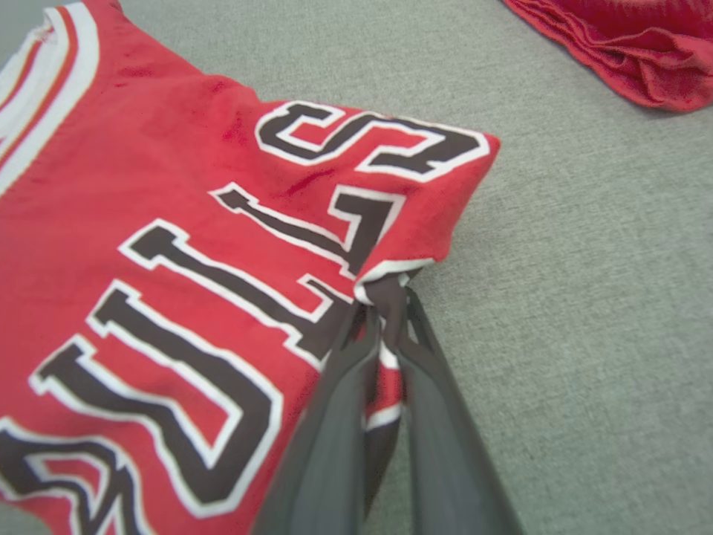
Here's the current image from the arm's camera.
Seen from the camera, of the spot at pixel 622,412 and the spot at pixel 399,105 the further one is the spot at pixel 399,105.
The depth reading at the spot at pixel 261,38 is 20.8cm.
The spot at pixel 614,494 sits 8.4cm from the camera.
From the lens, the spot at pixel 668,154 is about 13.4cm away.
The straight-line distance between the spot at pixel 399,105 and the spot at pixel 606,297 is 11.4cm.
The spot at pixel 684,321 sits 10.1cm from the camera.
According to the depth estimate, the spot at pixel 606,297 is 10.7cm from the camera.
